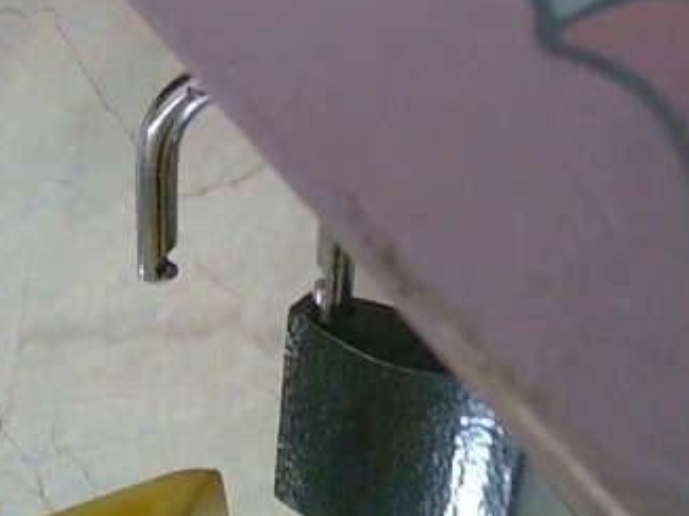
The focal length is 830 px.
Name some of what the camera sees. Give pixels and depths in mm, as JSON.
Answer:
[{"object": "padlock", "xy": [394, 438], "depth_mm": 92}]

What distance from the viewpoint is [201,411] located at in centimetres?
14.8

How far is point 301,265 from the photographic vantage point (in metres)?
0.14

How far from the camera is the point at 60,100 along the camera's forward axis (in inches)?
7.82

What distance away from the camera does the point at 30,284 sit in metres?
0.19

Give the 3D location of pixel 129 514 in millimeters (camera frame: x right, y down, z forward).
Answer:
(-21, 25, 84)

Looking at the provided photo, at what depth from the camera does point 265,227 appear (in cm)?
14.8

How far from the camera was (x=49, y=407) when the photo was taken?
174 mm

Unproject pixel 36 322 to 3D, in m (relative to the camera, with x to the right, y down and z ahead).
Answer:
(-0.065, 0.013, 0.184)

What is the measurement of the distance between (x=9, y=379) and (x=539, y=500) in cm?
12.4

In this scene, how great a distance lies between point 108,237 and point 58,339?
0.93 inches

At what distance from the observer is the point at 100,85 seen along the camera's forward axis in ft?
0.62

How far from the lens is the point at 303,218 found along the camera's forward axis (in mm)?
142
